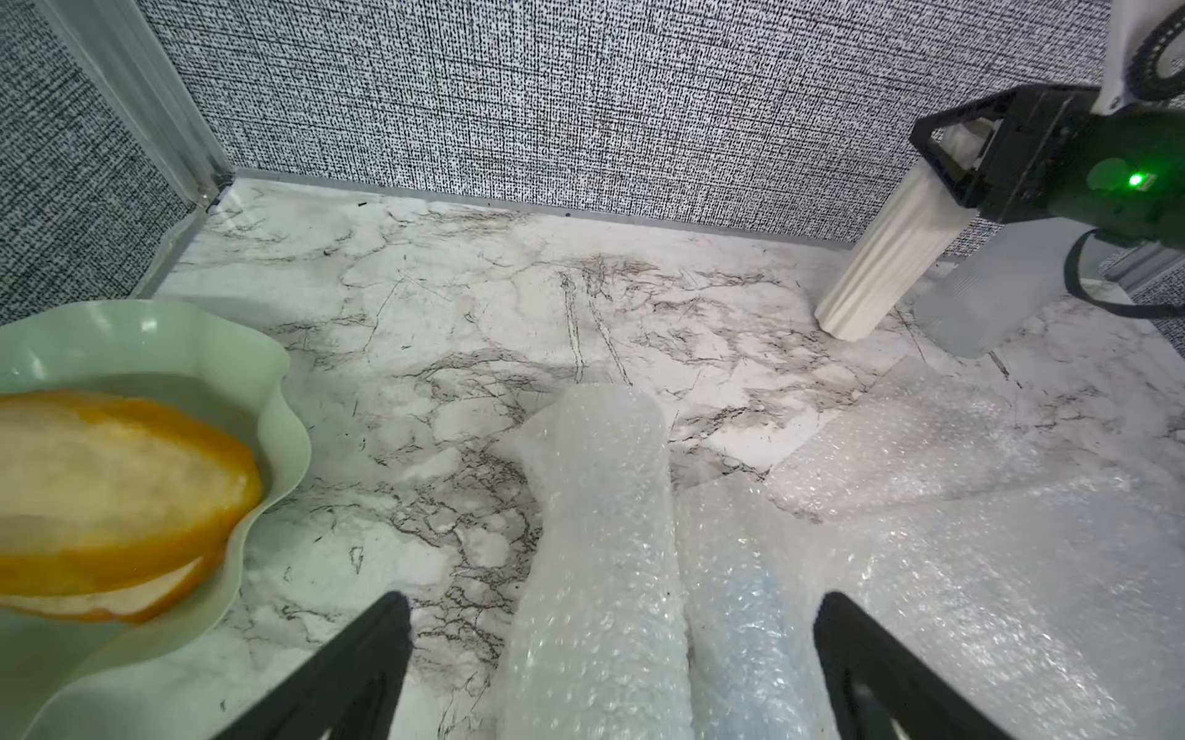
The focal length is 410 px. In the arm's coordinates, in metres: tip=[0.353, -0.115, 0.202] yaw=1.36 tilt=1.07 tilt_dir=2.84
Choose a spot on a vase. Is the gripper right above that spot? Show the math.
Vase: pixel (890, 256)
Spot straight below the gripper: (562, 644)
Error right in the picture ≈ 0.257 m
Error up in the picture ≈ 0.263 m
Picture right, in the arm's axes = (cos(yaw), sin(yaw)) = (cos(1.36), sin(1.36)) = (0.209, 0.978)
Picture up, in the arm's axes = (-sin(yaw), cos(yaw)) = (-0.978, 0.209)
Move = error right × picture right + error up × picture up = 0.257 × (0.209, 0.978) + 0.263 × (-0.978, 0.209) = (-0.204, 0.306) m
Goal = tip + move = (0.353, -0.115) + (-0.204, 0.306) = (0.149, 0.191) m
Length of the move = √((-0.204)² + 0.306²) = 0.368 m
Lined up (within 0.02 m)? 0.368 ≥ 0.02, so no
